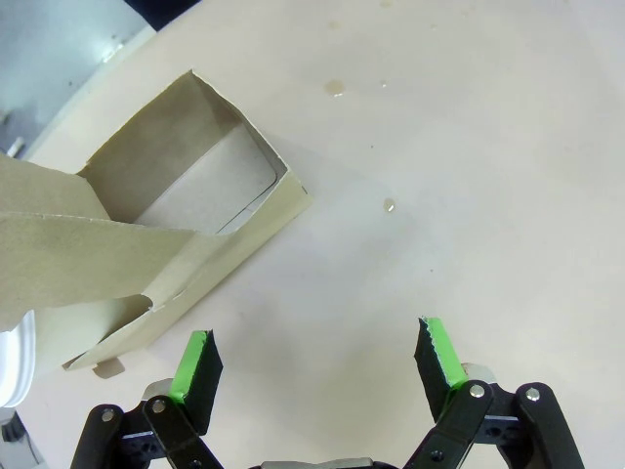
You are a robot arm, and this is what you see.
* **distance from the point at 370,300 to the point at 430,191 (centimeters):** 8.6
* **distance between the point at 489,67 and the point at 407,184 (centimeters):** 12.4
* **depth to the point at 407,184 (centimeters):** 23.8
* **camera-to-point at 430,191 distance (centimeters):** 23.5
